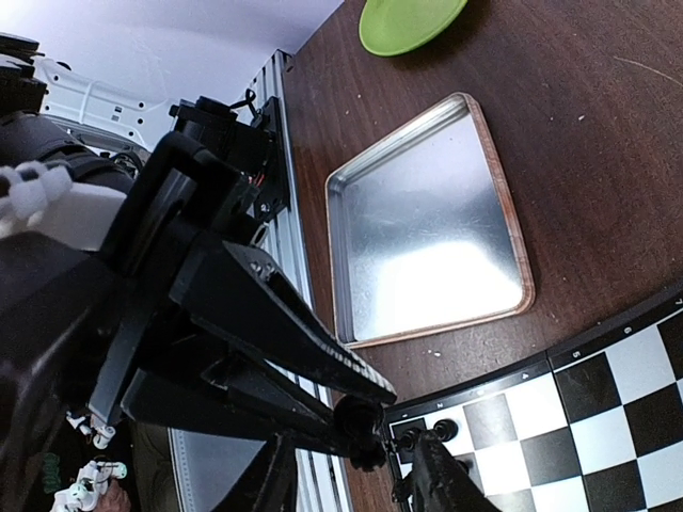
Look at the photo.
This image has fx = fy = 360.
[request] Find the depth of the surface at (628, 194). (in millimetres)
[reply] Close to 166 mm.
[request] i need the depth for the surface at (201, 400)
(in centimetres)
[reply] Approximately 9.3 cm.
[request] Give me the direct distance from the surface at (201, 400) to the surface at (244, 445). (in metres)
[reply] I get 0.400 m.
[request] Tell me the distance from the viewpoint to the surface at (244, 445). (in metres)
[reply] 0.420 m.
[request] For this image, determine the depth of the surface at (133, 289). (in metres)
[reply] Roughly 0.089 m.
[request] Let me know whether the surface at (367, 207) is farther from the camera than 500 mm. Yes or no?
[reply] no
